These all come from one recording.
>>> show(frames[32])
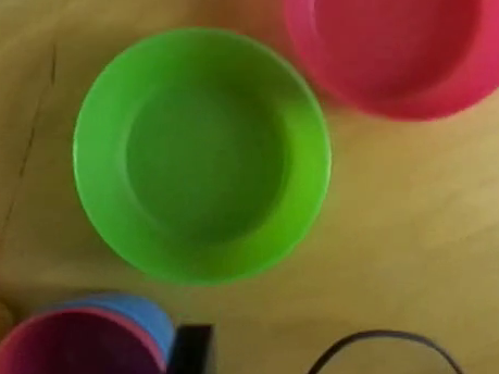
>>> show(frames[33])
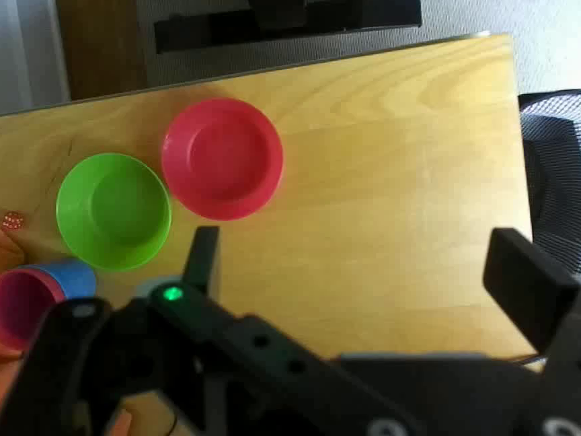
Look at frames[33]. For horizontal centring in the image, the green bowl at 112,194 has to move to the right.
